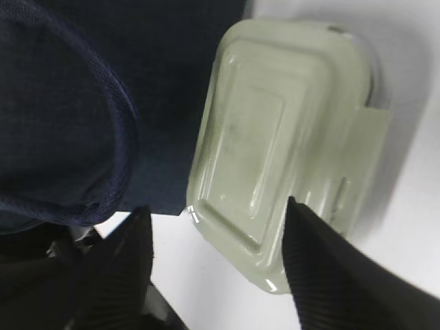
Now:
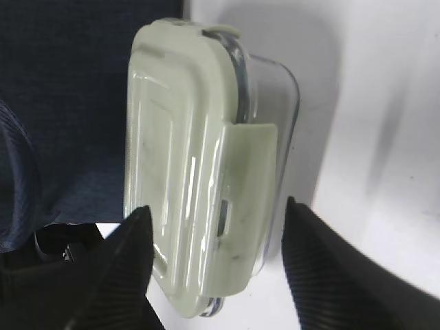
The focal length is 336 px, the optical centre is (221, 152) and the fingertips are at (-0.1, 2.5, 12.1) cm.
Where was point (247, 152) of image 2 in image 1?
[369, 133]
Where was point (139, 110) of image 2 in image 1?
[231, 95]
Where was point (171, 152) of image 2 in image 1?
[278, 134]
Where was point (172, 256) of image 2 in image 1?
[270, 234]
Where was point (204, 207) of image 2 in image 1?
[321, 184]
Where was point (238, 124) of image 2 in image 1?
[368, 108]
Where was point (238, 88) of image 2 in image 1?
[370, 76]
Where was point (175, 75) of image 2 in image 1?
[295, 63]
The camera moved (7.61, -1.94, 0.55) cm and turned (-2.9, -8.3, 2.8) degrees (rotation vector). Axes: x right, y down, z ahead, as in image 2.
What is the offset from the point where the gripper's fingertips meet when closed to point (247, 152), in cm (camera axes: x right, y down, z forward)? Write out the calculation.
Same point in image 1: (369, 133)
Lens distortion: small
With the camera's turn undone = (369, 133) rotated by (2.9, 8.3, -2.8) degrees = (431, 105)
Disparity in x = 431 - 247 = 184 px
Pixels from centre = 431 - 221 = 210 px
Depth = (focal length · move right - pixels from centre · move ahead) / disparity = (336 · 7.61 - 210 · 0.55) / 184 = (2556.96 - 115.5) / 184 = 2441.46 / 184 = 13.3 cm
Right of the camera = (x - centre x) · depth / focal length = (247 - 221) · 13.3 / 336 = 1.0 cm
Down from the camera = (y - centre y) · depth / focal length = (152 - 152) · 13.3 / 336 = 0.0 cm
From the fingertips = (right, down, depth) - fingertips = (1.0, 0.0, 13.3) - (-0.1, 2.5, 12.1) = (1.1, -2.5, 1.2) cm
Would the fingertips close on that exact spot? no
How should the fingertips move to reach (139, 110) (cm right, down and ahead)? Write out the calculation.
Same point in image 1: (231, 95)
Lens distortion: small
With the camera's turn undone = (231, 95) rotated by (2.9, 8.3, -2.8) degrees = (277, 75)
Disparity in x = 277 - 139 = 138 px
Pixels from centre = 277 - 221 = 56 px
Depth = (focal length · move right - pixels from centre · move ahead) / disparity = (336 · 7.61 - 56 · 0.55) / 138 = (2556.96 - 30.8) / 138 = 2526.16 / 138 = 18.3 cm
Right of the camera = (x - centre x) · depth / focal length = (139 - 221) · 18.3 / 336 = -4.5 cm
Down from the camera = (y - centre y) · depth / focal length = (110 - 152) · 18.3 / 336 = -2.3 cm
From the fingertips = (right, down, depth) - fingertips = (-4.5, -2.3, 18.3) - (-0.1, 2.5, 12.1) = (-4.4, -4.8, 6.2) cm
Would the fingertips close on that exact spot? no
